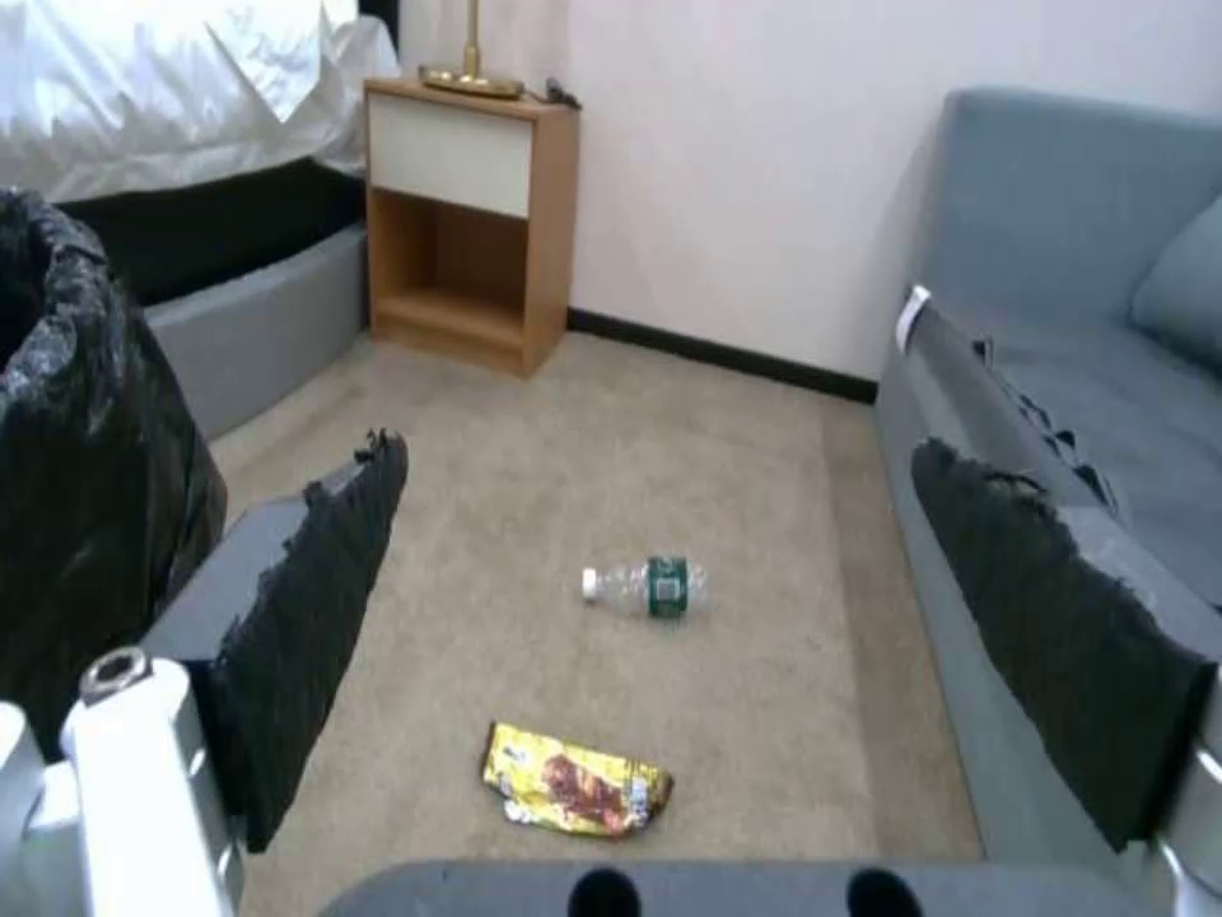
The length of the gold-brown snack wrapper is about 188 millimetres.
Seen from the camera, of the gold-brown snack wrapper and the green label the further one is the green label.
As the crow flies, the green label to the gold-brown snack wrapper is 276 millimetres.
